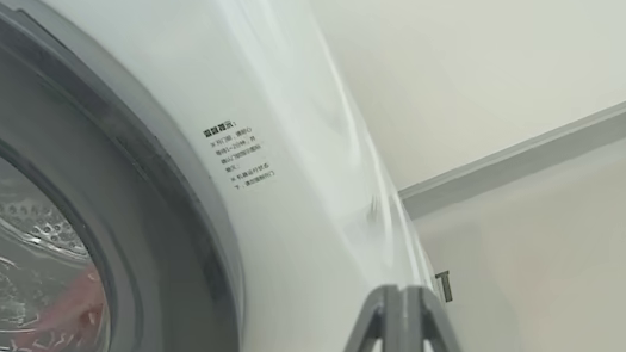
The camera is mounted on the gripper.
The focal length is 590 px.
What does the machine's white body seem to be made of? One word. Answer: Plastic
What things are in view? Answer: A white front-loading machine with a round door, printed text, a reddish item behind the door, a pale wall and floor with a grey strip between them, and a grey gripper.
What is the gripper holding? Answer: Nothing that can be seen
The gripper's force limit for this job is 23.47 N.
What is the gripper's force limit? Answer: The gripper's force limit is 23.47 N.
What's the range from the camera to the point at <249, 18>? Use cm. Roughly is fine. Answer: 38
